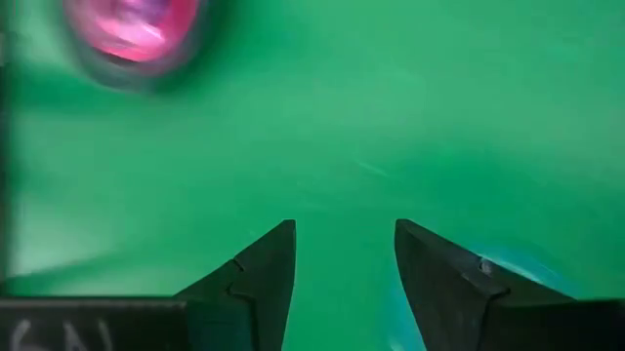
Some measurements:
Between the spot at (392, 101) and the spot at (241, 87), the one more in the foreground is the spot at (392, 101).
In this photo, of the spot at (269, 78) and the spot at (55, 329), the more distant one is the spot at (269, 78).
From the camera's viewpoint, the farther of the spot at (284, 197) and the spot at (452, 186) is the spot at (284, 197).
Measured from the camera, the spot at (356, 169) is 0.292 m away.
